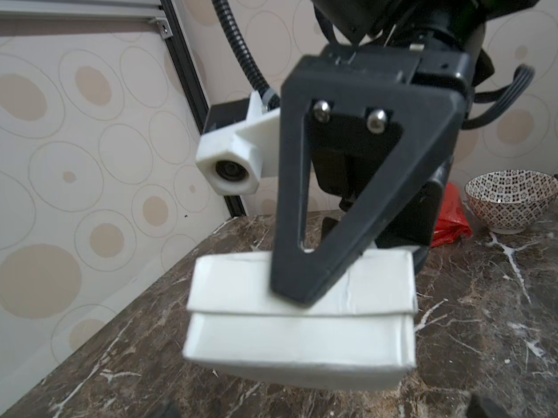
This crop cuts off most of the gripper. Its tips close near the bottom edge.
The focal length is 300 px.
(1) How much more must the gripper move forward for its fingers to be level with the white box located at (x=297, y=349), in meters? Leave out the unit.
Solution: 0.007
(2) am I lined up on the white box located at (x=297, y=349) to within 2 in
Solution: yes
